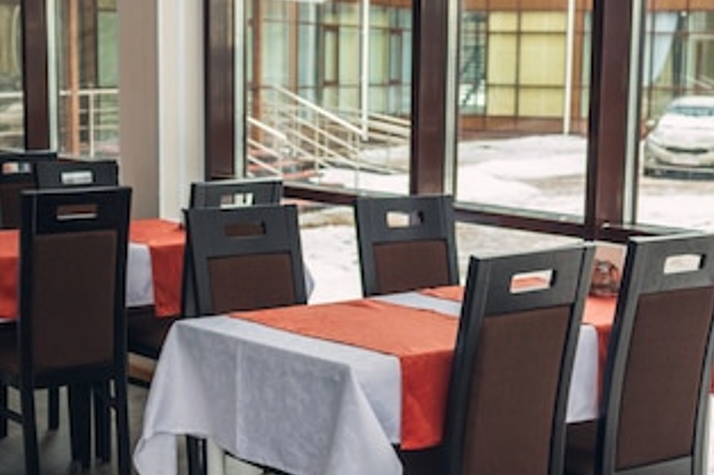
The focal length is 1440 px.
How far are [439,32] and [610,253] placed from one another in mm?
1790

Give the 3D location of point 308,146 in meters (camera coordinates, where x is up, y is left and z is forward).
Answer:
(0.38, 0.21, 6.04)

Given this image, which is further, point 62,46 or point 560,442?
point 62,46

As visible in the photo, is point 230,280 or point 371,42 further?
point 371,42

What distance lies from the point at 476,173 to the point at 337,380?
249 centimetres

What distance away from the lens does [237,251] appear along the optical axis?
379 cm

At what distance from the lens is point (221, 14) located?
6.40 metres

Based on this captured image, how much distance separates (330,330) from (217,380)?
27 cm

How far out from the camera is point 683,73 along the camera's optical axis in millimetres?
4504

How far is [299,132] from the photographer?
6115mm

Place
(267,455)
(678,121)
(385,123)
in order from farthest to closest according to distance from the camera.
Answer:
1. (385,123)
2. (678,121)
3. (267,455)

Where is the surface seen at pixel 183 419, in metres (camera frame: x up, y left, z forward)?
(-0.41, 0.39, 3.20)

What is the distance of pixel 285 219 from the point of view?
12.9 feet

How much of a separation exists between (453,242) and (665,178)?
825 mm

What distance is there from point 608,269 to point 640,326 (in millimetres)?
424

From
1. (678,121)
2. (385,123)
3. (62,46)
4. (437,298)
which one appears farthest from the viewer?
(62,46)

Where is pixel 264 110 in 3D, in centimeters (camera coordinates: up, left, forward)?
(56, 41, 633)

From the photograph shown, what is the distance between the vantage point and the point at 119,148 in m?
6.65

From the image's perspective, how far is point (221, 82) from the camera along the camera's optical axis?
6424 mm

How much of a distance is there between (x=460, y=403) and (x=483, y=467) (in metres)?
0.17

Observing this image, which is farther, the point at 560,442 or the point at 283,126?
the point at 283,126

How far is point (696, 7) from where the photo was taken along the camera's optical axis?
14.6 feet

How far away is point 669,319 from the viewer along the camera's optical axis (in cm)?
324
